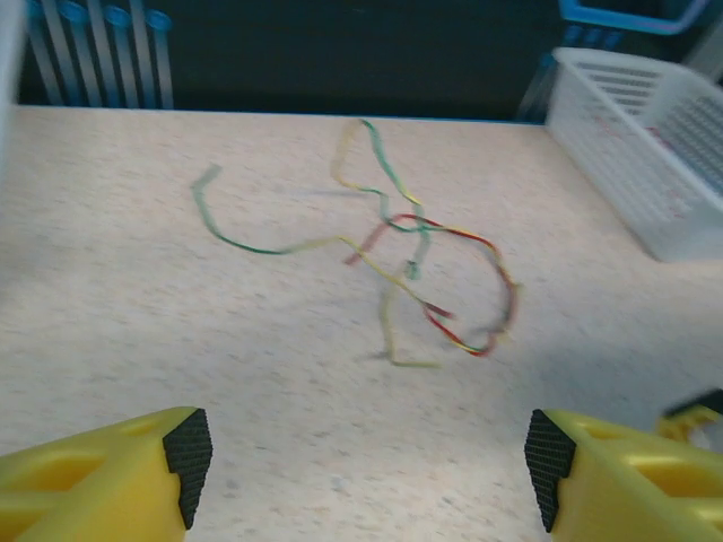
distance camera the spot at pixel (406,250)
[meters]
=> 0.423
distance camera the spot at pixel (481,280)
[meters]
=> 0.419
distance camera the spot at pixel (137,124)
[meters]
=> 0.457
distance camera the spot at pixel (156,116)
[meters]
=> 0.473
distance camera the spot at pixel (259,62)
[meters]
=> 0.501
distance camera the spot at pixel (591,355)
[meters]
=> 0.388
